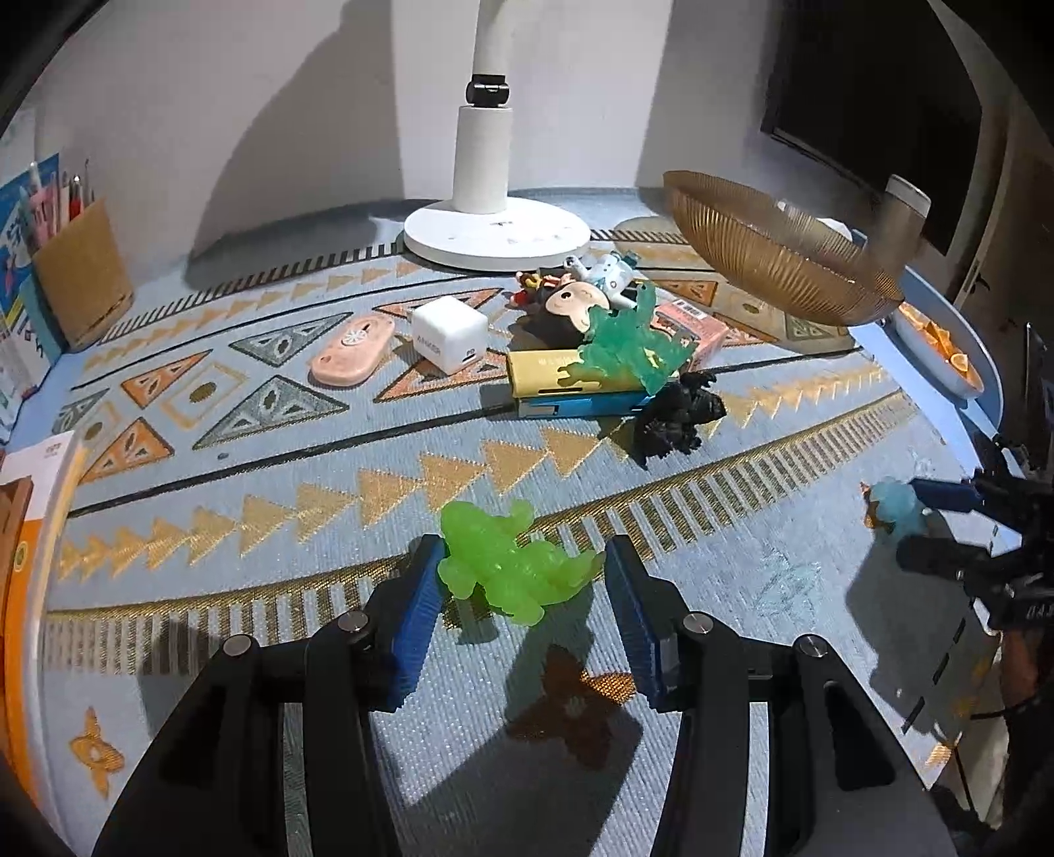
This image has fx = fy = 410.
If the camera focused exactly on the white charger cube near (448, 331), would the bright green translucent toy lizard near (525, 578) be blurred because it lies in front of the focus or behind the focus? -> In front of the focus
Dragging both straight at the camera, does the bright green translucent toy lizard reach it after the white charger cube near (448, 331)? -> No
